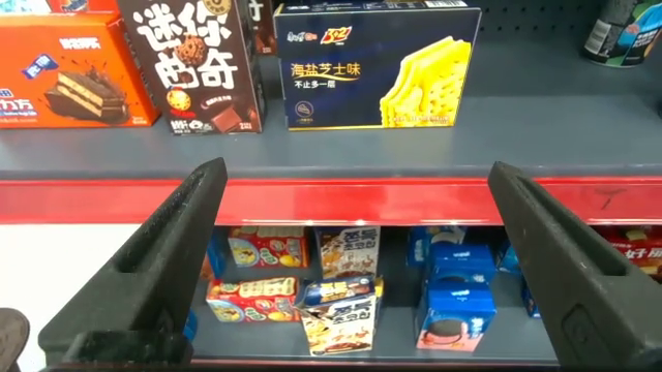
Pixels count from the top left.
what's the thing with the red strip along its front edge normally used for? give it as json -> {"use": "holding and displaying products"}
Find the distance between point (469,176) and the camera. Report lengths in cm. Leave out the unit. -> 29
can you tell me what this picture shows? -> a dark two-jawed gripper is reaching toward store shelves stocked with boxed cookies, crackers and other packaged snacks.
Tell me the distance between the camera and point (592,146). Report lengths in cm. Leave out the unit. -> 32
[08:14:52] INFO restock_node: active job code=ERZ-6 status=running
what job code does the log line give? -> the job code in the log is ERZ-6.
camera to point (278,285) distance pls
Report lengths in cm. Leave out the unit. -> 55
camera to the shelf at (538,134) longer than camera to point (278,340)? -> No.
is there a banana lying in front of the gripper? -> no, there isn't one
